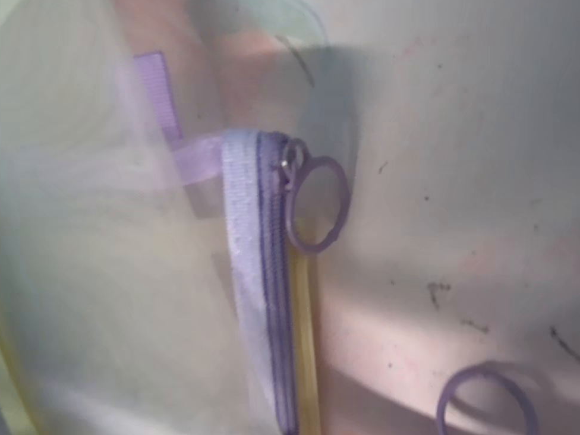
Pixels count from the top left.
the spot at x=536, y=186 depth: 3.7 inches
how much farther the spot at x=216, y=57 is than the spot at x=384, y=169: 0.8 inches
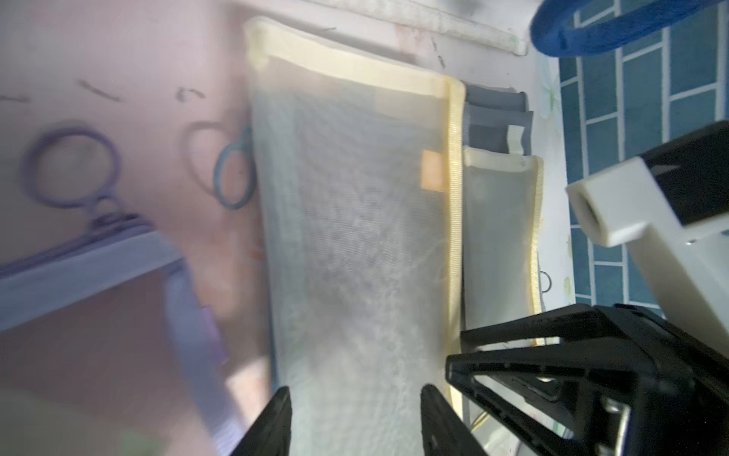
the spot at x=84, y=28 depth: 3.2 inches
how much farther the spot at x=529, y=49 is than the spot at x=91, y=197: 7.7 inches
